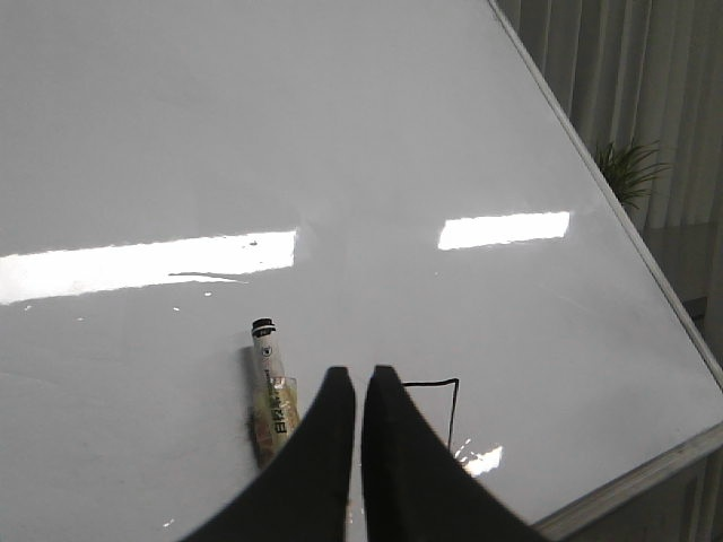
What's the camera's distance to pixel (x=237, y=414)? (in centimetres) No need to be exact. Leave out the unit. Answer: 35
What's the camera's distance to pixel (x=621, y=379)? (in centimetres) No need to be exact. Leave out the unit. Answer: 54
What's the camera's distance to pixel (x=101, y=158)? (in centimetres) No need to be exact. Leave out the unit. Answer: 38
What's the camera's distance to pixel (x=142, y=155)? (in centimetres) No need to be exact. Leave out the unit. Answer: 40
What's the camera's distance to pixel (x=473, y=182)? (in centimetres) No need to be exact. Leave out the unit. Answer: 58
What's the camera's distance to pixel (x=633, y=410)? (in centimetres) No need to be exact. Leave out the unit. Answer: 53
